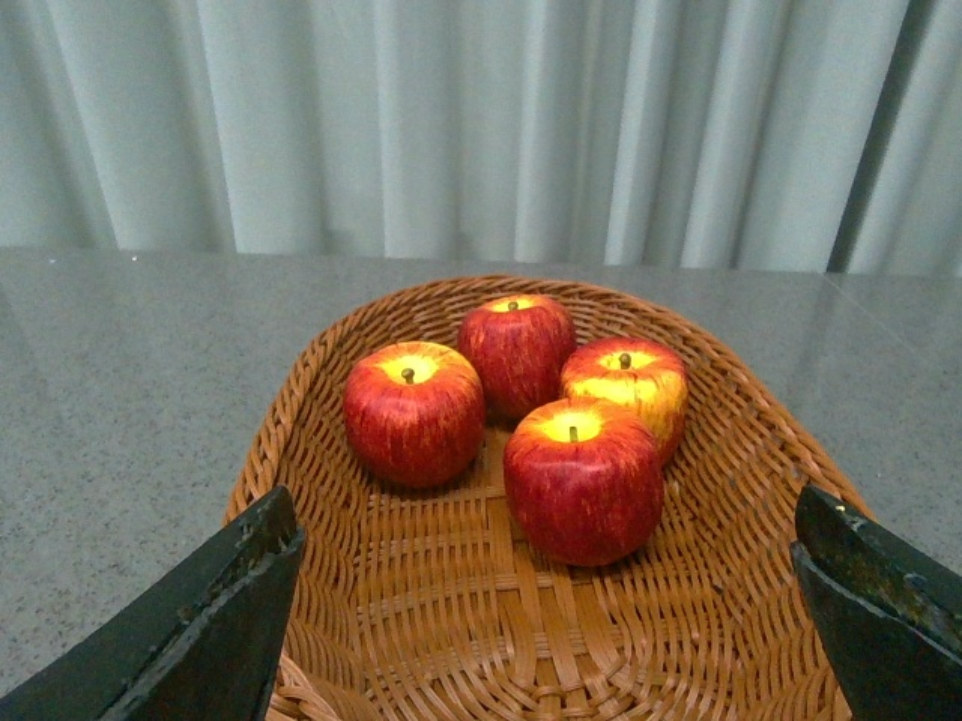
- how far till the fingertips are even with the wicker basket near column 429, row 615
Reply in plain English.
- The fingertips would come level with the wicker basket near column 429, row 615 after a forward move of 0.087 m.
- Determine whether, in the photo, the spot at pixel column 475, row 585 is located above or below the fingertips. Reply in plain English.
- In the photo, the spot at pixel column 475, row 585 is below the fingertips.
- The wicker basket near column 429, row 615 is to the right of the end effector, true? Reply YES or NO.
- NO.
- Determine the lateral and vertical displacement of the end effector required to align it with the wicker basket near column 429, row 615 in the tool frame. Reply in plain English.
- To center the wicker basket near column 429, row 615 on the tool axis, the gripper moves 0.030 m left and 0.143 m down.
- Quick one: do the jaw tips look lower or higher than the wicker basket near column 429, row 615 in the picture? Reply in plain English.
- The jaw tips are higher in the picture.
